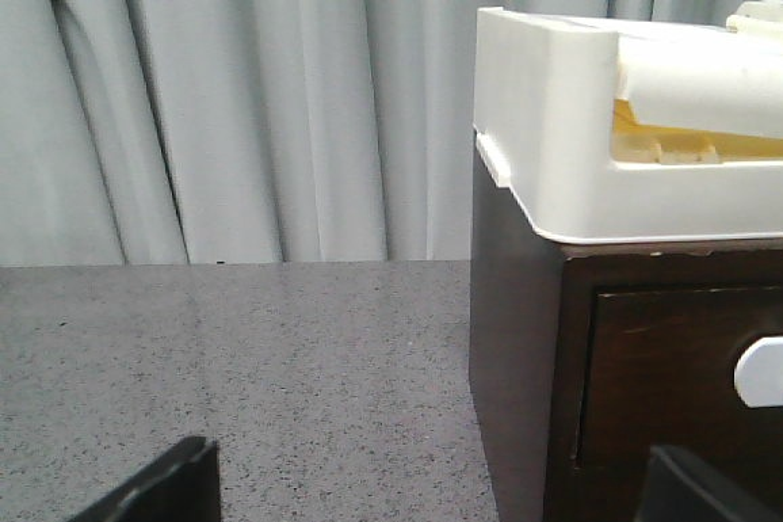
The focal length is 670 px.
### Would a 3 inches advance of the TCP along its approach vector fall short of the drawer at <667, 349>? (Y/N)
Y.

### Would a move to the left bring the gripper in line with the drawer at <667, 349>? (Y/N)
N.

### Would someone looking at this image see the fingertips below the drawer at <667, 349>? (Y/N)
Y.

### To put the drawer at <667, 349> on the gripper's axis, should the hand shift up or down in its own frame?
Down.

